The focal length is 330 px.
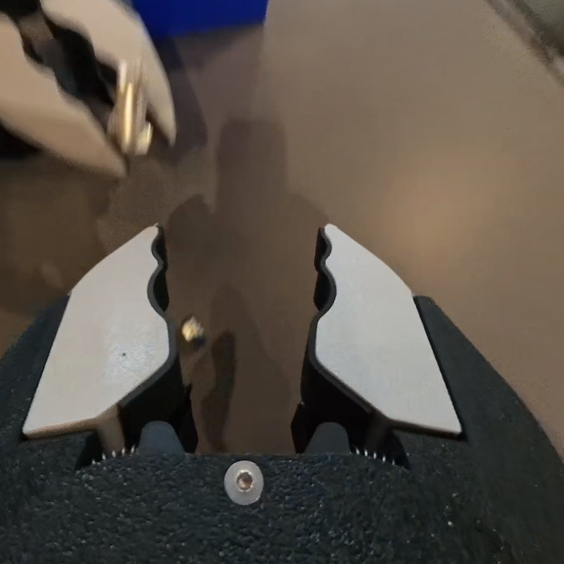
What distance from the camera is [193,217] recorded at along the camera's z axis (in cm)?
21.4

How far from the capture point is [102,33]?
121 mm

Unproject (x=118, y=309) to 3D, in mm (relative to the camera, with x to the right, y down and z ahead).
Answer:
(-43, 7, 81)

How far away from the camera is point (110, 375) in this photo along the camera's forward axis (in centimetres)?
6.6

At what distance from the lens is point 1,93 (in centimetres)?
10.4

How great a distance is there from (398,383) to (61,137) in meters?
0.14

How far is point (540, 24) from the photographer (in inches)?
11.42

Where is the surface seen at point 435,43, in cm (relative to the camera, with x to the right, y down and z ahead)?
(12.4, -19.9, 27.4)

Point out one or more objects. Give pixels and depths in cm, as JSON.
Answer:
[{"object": "small nut", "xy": [191, 327], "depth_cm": 18.5}]

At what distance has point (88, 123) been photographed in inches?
4.28

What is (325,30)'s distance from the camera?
26.8 cm

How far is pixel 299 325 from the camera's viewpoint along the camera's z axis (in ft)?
0.67

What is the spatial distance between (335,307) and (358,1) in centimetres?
32.3

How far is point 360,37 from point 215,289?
0.802ft
